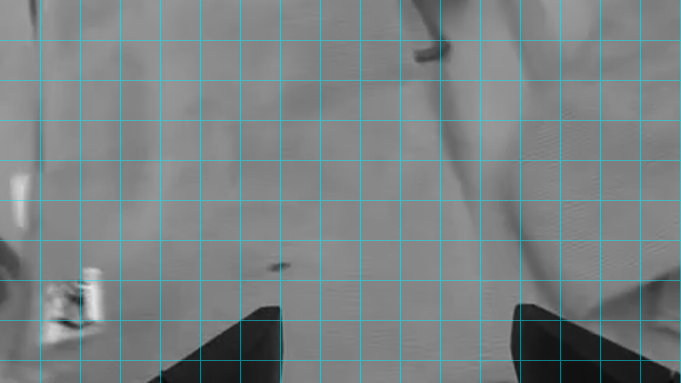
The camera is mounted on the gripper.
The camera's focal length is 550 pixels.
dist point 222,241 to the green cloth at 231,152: 43 mm.
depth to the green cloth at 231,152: 261 mm.
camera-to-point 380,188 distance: 248 mm.
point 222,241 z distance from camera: 246 mm.
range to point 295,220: 249 mm.
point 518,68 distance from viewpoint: 288 mm.
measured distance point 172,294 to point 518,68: 206 mm.
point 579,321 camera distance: 212 mm.
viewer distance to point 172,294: 234 mm.
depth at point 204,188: 258 mm.
